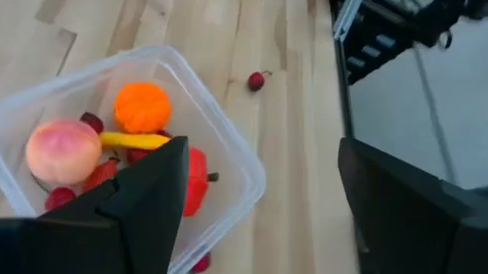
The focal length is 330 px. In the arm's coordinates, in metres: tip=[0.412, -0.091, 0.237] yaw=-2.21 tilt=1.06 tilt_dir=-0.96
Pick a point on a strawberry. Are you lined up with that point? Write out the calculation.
Strawberry: at (62, 192)
Going straight down, the gripper lands at: (112, 257)
Gap right in the image ~ -0.052 m
Gap up in the image ~ 0.038 m
Image right, in the arm's axes = (cos(yaw), sin(yaw)) = (cos(-2.21), sin(-2.21)) = (-0.597, -0.803)
Image up, in the arm's axes = (-sin(yaw), cos(yaw)) = (0.803, -0.597)
Move = gap right * image right + gap up * image up = -0.052 * (-0.597, -0.803) + 0.038 * (0.803, -0.597) = (0.062, 0.019) m
Target = tip + move = (0.412, -0.091) + (0.062, 0.019) = (0.474, -0.072) m
Length of the move = sqrt(0.062**2 + 0.019**2) = 0.065 m
Lined up (within 0.02 m)? 0.065 >= 0.02, so no
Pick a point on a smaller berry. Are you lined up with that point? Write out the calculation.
Smaller berry: at (90, 119)
Going straight down, the gripper lands at: (112, 257)
Gap right in the image ~ -0.048 m
Gap up in the image ~ 0.104 m
Image right, in the arm's axes = (cos(yaw), sin(yaw)) = (cos(-2.21), sin(-2.21)) = (-0.597, -0.803)
Image up, in the arm's axes = (-sin(yaw), cos(yaw)) = (0.803, -0.597)
Move = gap right * image right + gap up * image up = -0.048 * (-0.597, -0.803) + 0.104 * (0.803, -0.597) = (0.112, -0.024) m
Target = tip + move = (0.412, -0.091) + (0.112, -0.024) = (0.524, -0.115) m
Length of the move = sqrt(0.112**2 + (-0.024)**2) = 0.115 m
Lined up (within 0.02 m)? 0.115 >= 0.02, so no
